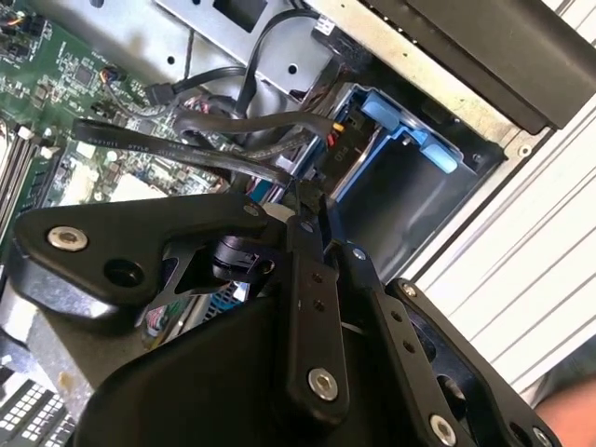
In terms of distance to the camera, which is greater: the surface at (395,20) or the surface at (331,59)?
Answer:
The surface at (331,59)
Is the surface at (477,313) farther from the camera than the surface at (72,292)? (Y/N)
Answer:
Y
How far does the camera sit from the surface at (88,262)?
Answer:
67 mm
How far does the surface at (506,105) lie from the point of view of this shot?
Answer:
138 mm
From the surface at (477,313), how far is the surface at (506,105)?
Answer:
289 mm
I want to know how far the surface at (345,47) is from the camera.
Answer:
159 mm
